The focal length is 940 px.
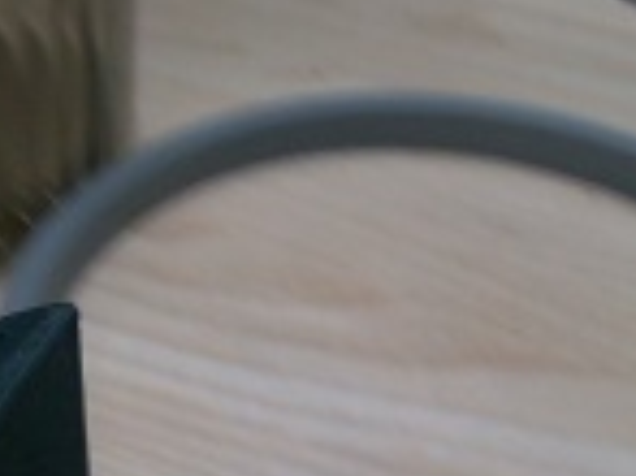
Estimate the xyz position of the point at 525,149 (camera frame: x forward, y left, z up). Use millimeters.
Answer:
(286, -62, 26)

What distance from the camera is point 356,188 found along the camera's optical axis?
0.274m

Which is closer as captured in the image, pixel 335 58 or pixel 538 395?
pixel 538 395

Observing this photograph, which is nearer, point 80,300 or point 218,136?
point 80,300

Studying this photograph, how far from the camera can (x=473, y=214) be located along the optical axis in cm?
26.7

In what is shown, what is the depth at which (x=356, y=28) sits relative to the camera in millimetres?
361

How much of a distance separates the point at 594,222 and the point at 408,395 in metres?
0.093

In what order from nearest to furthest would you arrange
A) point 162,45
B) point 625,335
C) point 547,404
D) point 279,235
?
point 547,404, point 625,335, point 279,235, point 162,45

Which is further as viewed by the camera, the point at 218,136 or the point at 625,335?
the point at 218,136

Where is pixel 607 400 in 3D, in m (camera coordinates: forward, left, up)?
(0.213, -0.066, -0.037)

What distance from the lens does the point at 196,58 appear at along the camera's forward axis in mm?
332

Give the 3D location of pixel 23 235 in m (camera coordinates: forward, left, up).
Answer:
(0.236, 0.074, 0.000)

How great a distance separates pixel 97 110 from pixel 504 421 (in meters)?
0.127

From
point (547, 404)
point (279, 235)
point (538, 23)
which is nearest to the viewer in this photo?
point (547, 404)

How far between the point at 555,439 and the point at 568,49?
0.650 feet

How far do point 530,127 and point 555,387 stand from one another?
0.317ft

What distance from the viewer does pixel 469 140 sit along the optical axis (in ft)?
0.950

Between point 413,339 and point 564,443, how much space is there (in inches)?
1.69

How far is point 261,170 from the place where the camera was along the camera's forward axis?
0.908 feet

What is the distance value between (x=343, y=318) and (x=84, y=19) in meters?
0.093

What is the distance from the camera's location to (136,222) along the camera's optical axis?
0.823 feet

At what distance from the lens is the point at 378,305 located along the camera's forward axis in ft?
0.766

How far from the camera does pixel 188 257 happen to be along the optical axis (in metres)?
0.243
